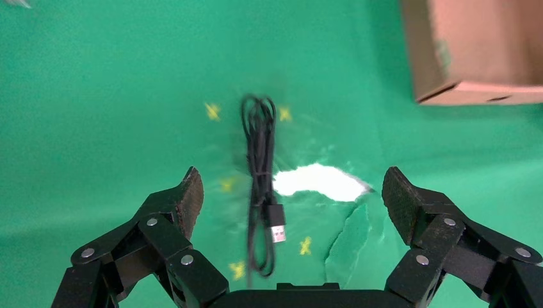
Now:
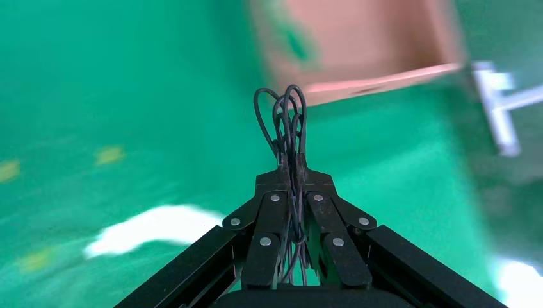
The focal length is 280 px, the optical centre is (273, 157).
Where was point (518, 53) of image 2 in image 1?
out of view
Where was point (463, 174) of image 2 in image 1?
out of view
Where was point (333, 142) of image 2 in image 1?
[462, 139]
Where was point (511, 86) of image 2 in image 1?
out of view
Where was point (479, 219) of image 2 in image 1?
out of view
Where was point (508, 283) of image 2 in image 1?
out of view
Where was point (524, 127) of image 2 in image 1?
out of view
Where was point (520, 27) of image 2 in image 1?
out of view
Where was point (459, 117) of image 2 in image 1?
out of view
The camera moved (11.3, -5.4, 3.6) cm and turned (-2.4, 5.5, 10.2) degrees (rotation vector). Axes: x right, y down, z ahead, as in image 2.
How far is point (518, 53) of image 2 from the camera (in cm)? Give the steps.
Match in image 1: out of view, so can't triangulate
Depth ≈ 40.9 cm
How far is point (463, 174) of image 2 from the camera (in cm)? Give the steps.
Match in image 1: out of view, so can't triangulate
Depth ≈ 34.1 cm
